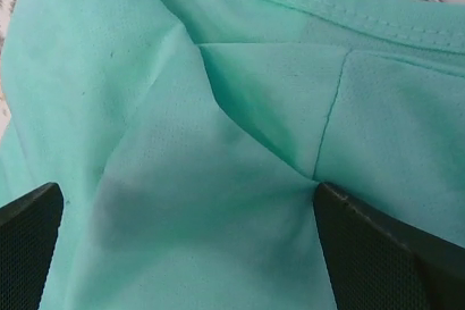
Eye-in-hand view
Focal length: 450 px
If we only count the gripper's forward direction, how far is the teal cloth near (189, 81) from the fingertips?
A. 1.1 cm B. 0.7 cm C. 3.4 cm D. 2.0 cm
C
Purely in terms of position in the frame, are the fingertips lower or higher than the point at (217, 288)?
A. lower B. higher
B
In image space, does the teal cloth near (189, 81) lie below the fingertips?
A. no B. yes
A
